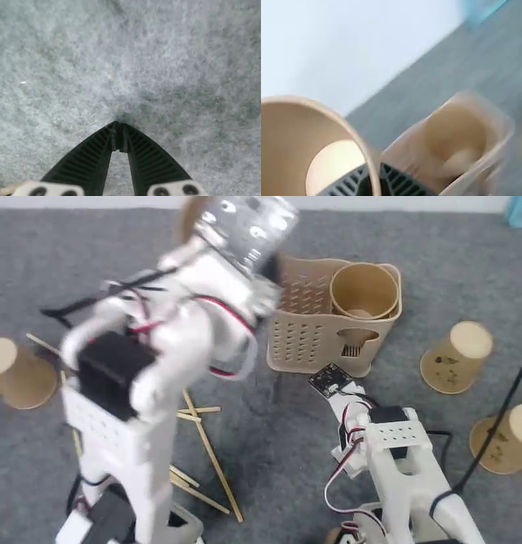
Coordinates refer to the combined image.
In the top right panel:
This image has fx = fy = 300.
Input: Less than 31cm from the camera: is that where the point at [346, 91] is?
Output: nope
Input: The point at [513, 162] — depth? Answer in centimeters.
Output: 43.5cm
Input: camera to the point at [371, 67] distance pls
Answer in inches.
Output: 25.3in
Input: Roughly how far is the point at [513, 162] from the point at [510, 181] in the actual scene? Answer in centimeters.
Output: 3.0cm
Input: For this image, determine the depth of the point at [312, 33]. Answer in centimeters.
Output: 54.0cm
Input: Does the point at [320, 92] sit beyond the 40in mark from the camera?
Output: nope
